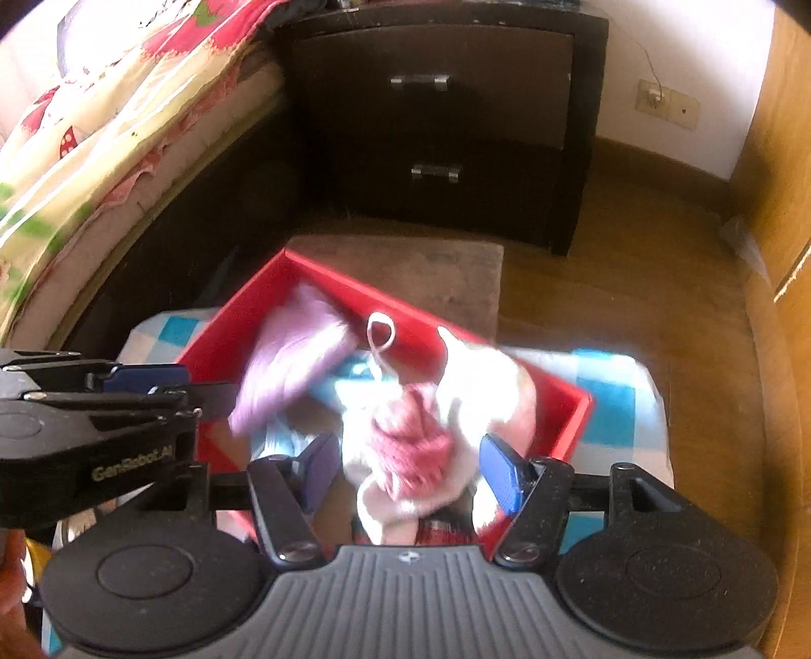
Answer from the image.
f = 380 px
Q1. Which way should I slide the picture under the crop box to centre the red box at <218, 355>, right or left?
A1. Right

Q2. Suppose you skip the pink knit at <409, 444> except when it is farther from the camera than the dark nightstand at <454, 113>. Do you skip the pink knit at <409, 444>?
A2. Yes

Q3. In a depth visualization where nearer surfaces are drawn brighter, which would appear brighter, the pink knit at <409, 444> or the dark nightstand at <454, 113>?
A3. The pink knit

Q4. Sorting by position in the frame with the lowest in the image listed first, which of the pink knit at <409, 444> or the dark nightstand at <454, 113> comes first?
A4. The pink knit

